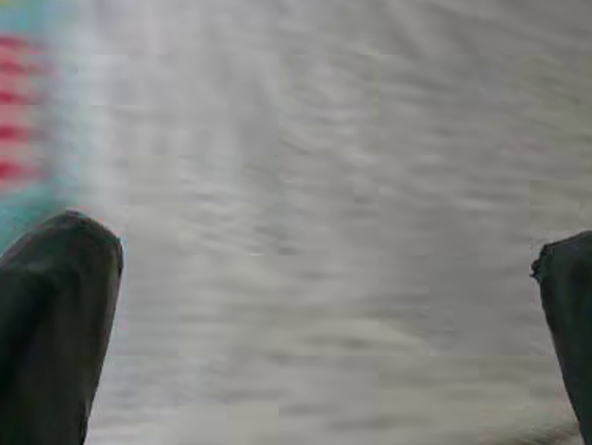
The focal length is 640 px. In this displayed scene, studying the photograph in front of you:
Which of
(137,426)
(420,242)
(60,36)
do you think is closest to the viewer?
(137,426)

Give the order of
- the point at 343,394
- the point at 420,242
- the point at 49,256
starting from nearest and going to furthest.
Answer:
the point at 49,256
the point at 343,394
the point at 420,242

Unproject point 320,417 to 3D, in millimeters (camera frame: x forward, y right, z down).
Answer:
(263, 10, 80)

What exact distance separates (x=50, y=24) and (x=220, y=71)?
0.133 m

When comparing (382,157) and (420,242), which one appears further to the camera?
(382,157)

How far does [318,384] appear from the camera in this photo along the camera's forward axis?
0.274m

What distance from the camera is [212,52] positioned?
46.1 centimetres

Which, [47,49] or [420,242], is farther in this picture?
[47,49]

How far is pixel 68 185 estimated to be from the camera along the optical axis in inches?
13.35

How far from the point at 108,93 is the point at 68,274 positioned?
13.92 inches

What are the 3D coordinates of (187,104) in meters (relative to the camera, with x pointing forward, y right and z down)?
(0.410, -0.071, -0.076)

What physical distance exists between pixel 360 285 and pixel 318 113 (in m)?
0.147

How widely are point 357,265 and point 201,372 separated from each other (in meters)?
0.101

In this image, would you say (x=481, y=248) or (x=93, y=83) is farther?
(x=93, y=83)

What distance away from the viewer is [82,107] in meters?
0.392

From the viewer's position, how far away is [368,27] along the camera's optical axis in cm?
52.1

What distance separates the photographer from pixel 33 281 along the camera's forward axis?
7.2cm

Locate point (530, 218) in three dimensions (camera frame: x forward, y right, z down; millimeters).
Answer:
(372, 135, -2)

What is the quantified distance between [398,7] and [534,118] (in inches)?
6.79

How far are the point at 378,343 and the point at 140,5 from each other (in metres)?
0.346

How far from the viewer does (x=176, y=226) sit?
33.1 centimetres

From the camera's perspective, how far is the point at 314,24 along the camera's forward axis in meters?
0.513

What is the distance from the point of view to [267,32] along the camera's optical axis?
0.493 meters
